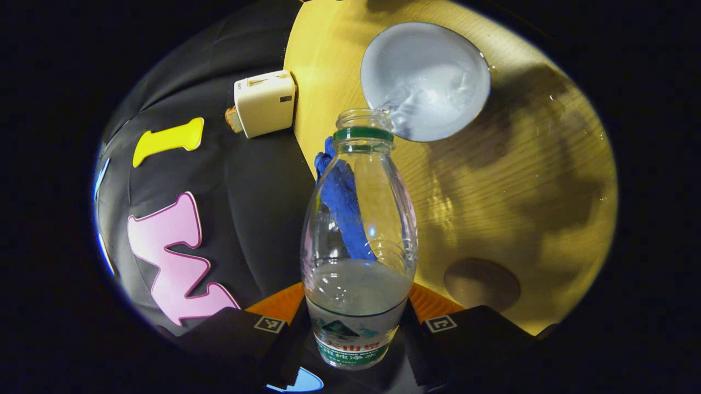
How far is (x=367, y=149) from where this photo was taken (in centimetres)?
9.4

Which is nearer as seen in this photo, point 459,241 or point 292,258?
point 459,241

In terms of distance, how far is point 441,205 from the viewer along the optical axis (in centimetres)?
17.8

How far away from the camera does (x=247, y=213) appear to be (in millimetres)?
362

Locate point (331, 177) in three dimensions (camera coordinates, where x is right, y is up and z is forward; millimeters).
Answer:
(-12, 14, 91)

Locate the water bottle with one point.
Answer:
(358, 235)

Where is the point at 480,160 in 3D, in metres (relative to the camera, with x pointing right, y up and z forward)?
(0.107, 0.040, 0.120)

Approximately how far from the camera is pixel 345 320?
0.253 feet

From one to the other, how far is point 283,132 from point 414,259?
0.593 m

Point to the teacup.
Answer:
(426, 82)

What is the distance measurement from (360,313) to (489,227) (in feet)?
0.468

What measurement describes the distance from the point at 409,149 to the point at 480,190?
9.2cm

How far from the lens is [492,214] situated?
0.415ft

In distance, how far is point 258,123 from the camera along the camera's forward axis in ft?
1.323

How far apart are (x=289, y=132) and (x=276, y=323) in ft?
1.997

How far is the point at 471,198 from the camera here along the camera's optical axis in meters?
0.142

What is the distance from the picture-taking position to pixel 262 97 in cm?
31.3

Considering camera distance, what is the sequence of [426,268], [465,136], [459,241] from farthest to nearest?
[426,268], [459,241], [465,136]

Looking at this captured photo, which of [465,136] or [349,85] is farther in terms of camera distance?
[349,85]
